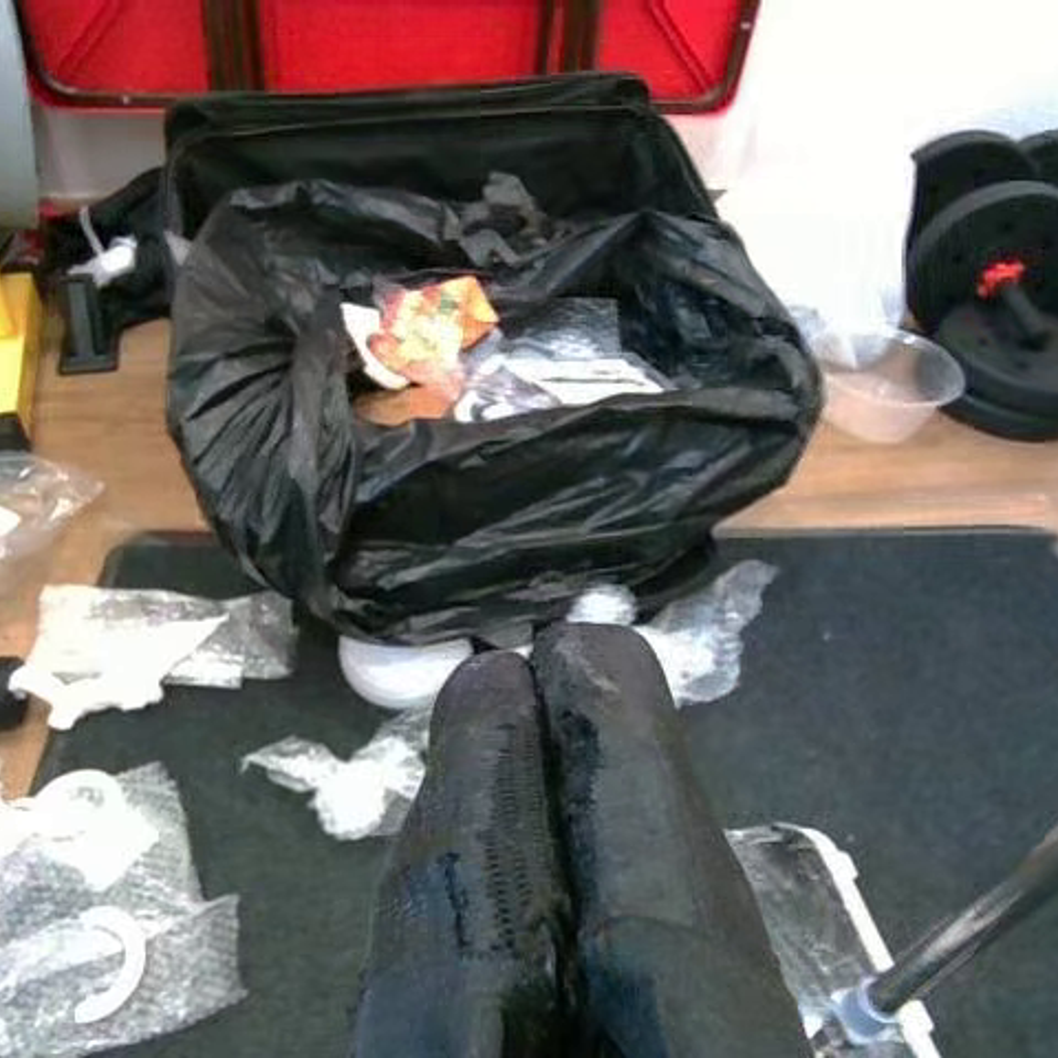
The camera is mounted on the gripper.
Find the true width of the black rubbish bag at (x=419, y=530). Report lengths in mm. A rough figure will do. 481
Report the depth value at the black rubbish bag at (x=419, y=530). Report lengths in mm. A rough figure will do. 650
